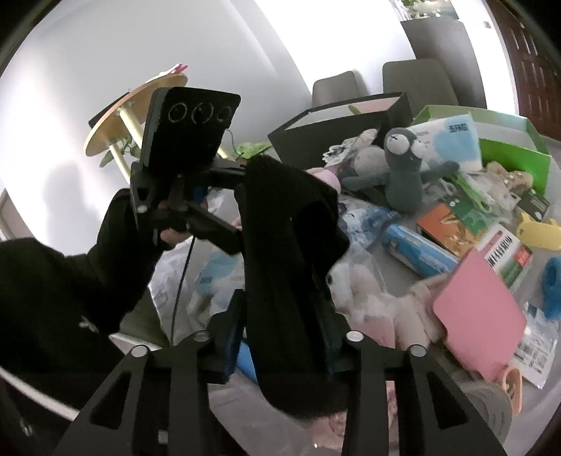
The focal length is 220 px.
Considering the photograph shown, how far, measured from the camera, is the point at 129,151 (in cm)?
60.9

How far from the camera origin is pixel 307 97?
1.37 meters

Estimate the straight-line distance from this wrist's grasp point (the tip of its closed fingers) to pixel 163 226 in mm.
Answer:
95

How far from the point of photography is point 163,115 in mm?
137

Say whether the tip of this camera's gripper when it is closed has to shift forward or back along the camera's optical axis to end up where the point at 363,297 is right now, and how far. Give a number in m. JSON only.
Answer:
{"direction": "forward", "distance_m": 0.040}

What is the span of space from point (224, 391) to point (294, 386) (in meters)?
0.19

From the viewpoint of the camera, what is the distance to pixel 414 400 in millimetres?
42

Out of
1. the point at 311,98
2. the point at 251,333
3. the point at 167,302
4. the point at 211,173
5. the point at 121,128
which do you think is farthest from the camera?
the point at 311,98

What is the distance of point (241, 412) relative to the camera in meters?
0.18

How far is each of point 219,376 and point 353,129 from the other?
431mm

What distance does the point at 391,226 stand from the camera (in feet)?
0.74

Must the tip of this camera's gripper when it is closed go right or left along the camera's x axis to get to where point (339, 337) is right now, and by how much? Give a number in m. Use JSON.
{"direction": "right", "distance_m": 0.024}

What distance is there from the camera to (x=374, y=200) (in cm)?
29.5

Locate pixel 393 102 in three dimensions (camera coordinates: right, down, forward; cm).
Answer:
(28.9, -34.1, 40.5)

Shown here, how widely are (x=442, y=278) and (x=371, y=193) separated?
187 mm

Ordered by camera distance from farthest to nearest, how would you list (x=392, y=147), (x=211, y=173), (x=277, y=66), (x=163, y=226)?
1. (x=277, y=66)
2. (x=392, y=147)
3. (x=211, y=173)
4. (x=163, y=226)

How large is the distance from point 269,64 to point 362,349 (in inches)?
63.17

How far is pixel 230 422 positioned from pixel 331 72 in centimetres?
173.4

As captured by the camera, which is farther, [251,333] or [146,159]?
[146,159]

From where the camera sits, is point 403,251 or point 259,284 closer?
point 259,284

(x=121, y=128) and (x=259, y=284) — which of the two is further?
(x=121, y=128)

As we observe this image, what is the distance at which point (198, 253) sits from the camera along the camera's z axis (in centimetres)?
45.0

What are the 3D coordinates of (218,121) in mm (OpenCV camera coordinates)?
(-57, -115, 185)

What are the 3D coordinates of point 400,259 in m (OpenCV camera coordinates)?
(0.134, 0.022, 0.208)

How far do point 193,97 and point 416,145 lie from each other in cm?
24.7

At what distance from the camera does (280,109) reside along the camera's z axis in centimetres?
126.3

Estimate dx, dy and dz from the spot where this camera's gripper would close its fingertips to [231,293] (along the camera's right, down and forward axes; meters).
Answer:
(-0.053, 0.026, 0.110)
